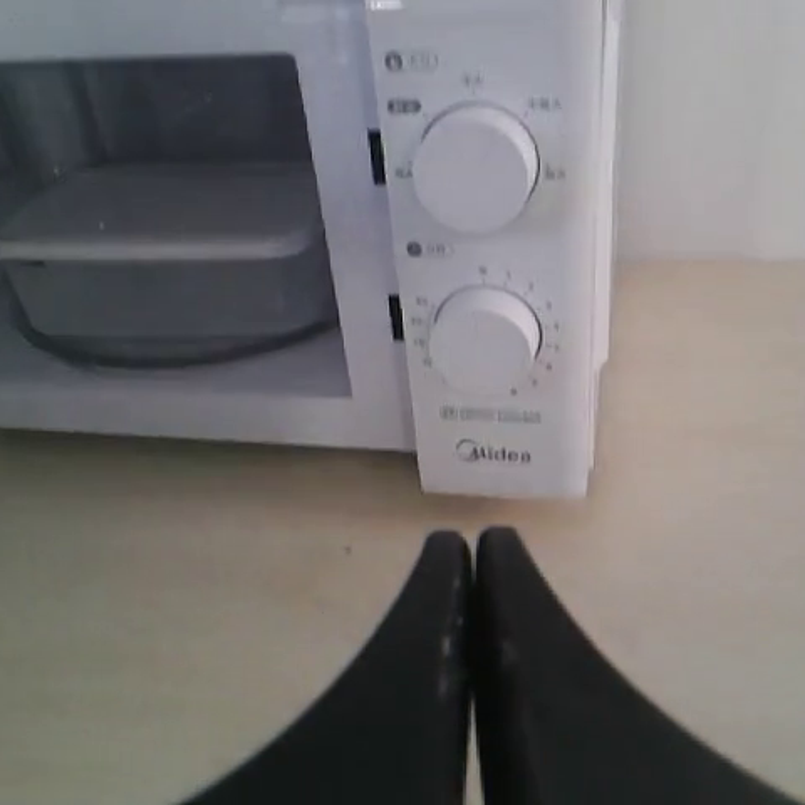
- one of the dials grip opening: 4.4 cm.
